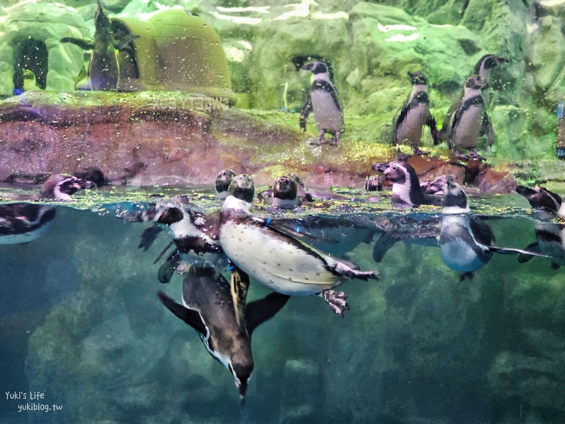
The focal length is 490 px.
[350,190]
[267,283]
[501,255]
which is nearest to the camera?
[267,283]

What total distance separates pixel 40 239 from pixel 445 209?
434 cm

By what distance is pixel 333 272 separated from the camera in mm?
3815

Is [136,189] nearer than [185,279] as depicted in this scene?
No

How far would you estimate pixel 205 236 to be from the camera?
4.03m

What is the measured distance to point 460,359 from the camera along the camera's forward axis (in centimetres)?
533

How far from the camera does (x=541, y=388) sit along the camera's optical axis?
5.38m

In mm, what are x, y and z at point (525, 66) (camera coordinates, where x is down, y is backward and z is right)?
(-2096, -7130, 3497)

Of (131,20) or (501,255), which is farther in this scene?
(131,20)

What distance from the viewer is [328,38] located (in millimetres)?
7036

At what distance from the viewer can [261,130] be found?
6.62 metres

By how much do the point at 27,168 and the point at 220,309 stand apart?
375cm

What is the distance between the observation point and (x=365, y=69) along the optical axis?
23.4 feet

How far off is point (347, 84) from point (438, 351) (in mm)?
3852

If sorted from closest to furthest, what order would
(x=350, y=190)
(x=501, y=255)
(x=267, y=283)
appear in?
(x=267, y=283) < (x=501, y=255) < (x=350, y=190)

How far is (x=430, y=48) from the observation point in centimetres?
701

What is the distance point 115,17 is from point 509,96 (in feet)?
18.4

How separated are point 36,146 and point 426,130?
5.16m

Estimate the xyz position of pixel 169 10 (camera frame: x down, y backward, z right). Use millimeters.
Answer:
(-2722, -6678, -1527)

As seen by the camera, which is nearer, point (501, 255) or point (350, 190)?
point (501, 255)

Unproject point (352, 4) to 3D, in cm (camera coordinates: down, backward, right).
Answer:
(-288, -685, 97)

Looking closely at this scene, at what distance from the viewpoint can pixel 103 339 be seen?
17.5 ft

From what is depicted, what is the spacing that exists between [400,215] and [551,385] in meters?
2.51
